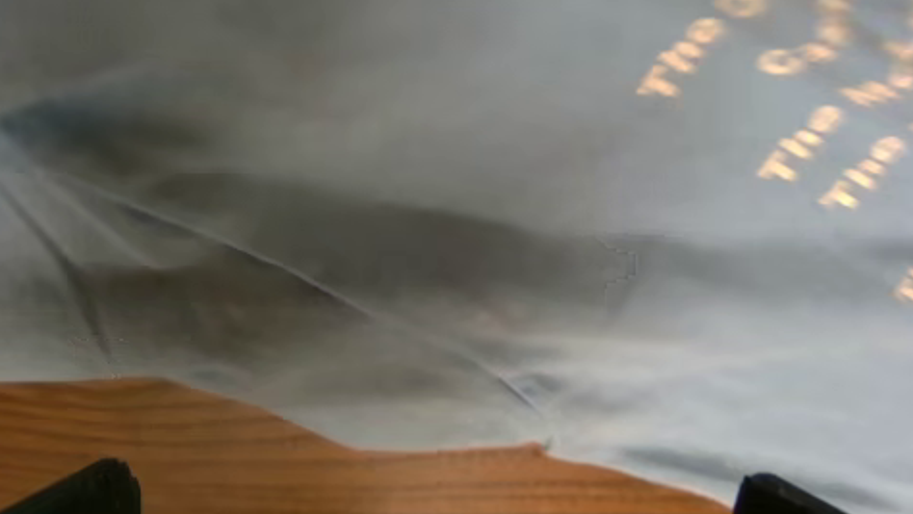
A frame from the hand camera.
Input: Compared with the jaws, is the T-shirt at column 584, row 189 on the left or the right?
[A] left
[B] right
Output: B
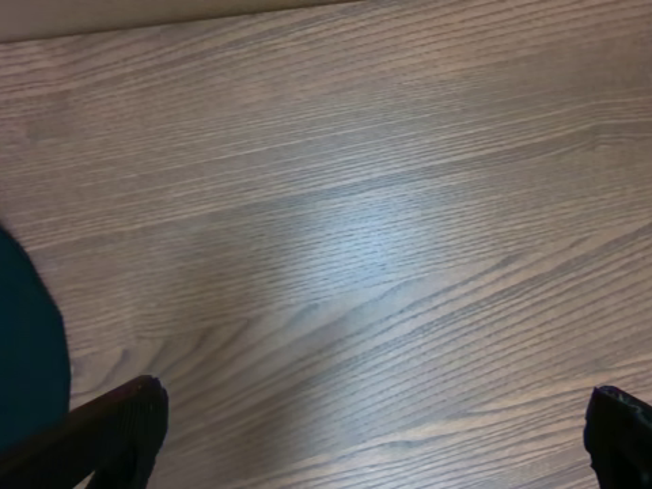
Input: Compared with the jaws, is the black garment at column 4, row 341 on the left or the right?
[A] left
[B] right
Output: A
